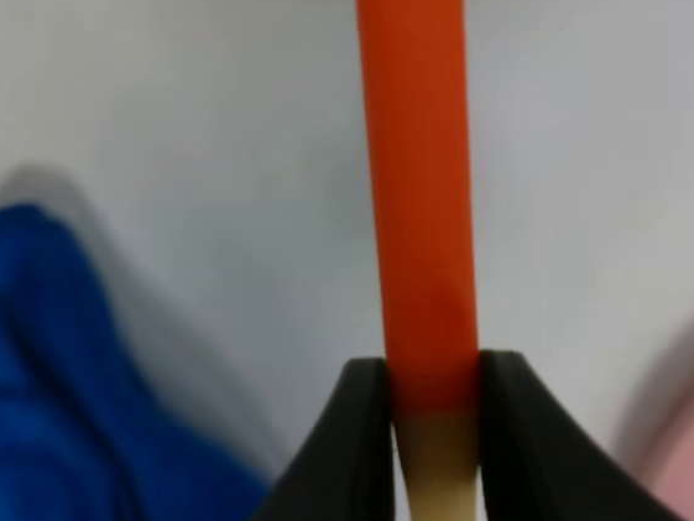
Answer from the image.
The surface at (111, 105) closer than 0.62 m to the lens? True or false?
True
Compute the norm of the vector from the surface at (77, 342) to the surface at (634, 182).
Roughly 0.229 m in a straight line.
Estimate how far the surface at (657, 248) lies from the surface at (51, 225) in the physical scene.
About 0.244 m, straight-line.
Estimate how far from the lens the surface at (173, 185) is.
Looks like 0.292 m.
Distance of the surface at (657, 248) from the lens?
The camera is 0.314 m from the surface at (657, 248).
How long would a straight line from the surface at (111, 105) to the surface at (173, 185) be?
My estimate is 0.038 m.
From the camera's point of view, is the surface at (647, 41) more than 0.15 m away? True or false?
True
